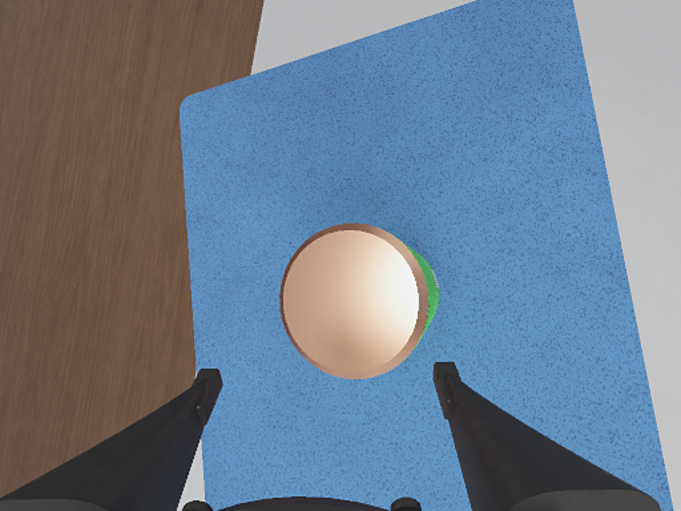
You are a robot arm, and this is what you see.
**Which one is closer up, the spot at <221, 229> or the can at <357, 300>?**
the can at <357, 300>

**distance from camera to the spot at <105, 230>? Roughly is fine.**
approx. 127cm

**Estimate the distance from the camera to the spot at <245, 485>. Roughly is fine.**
approx. 30cm

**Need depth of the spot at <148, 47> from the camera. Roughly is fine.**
approx. 127cm

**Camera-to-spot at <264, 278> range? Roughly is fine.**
approx. 30cm

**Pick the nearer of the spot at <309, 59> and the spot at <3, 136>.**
the spot at <309, 59>

